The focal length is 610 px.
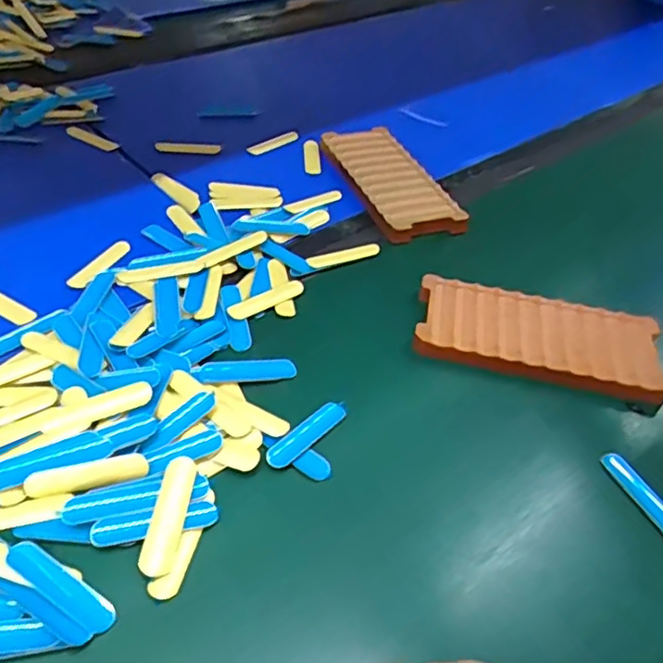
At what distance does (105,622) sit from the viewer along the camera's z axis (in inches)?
11.17

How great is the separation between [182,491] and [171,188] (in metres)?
0.32

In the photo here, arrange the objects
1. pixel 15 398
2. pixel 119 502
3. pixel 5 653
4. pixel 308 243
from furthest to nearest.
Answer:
pixel 308 243
pixel 15 398
pixel 119 502
pixel 5 653

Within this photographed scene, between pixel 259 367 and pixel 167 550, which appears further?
pixel 259 367

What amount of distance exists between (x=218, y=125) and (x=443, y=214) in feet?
0.91

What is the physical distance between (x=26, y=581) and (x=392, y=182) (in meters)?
0.43

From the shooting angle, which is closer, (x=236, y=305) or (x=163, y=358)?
(x=163, y=358)

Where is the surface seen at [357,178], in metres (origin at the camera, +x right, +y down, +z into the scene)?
(0.025, -0.143, 0.569)

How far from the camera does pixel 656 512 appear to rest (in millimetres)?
354

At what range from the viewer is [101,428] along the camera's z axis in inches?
13.65

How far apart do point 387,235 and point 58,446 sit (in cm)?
31.2

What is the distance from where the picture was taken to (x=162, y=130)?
0.63 meters

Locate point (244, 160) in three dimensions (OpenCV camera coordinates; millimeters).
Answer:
(-85, -168, 600)

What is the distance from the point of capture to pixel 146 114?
0.65 metres

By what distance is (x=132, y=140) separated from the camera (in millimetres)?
608

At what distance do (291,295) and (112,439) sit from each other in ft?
0.56

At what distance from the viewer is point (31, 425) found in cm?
34.7

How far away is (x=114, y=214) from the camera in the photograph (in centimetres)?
51.8

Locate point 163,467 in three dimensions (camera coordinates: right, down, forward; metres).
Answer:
(-0.092, 0.074, 0.334)

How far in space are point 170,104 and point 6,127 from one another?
170mm

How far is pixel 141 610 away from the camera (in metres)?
0.29

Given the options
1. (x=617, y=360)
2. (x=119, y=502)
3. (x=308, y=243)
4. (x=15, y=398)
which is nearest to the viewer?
(x=119, y=502)

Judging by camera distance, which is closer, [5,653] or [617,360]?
[5,653]
